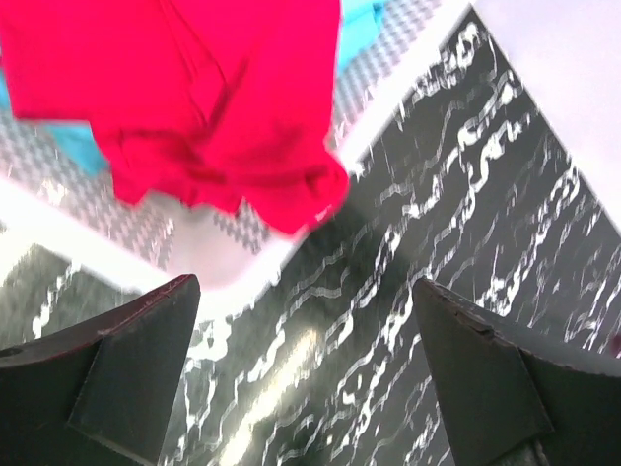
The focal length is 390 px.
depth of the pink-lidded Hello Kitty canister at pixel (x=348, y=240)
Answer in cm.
Pink-lidded Hello Kitty canister not visible
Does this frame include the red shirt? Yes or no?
Yes
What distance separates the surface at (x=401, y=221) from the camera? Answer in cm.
39.3
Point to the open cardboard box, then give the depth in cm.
Not in view
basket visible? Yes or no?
Yes
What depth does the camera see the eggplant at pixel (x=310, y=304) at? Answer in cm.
Not in this picture
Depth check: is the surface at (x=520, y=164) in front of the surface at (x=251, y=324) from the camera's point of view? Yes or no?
No
